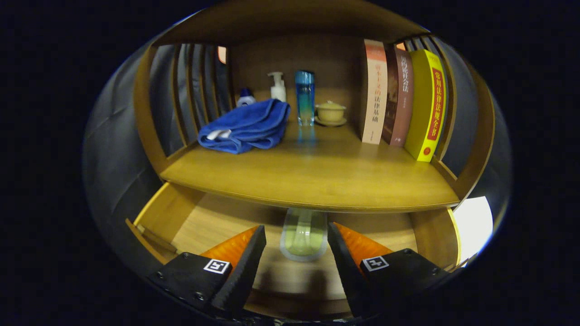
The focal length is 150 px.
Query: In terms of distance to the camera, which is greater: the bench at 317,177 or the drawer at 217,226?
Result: the drawer
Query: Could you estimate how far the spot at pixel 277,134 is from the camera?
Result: around 11.1 inches
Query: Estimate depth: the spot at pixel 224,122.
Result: around 11.1 inches
